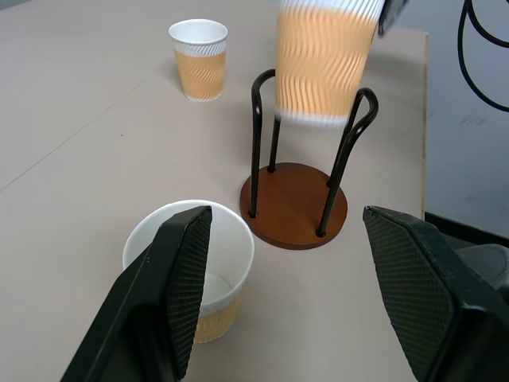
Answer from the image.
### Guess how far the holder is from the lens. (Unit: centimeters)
31.5 cm

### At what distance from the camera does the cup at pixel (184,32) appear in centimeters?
39.4 cm

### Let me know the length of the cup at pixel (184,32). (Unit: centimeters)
10.0 cm

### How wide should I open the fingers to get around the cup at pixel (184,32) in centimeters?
5.9 cm

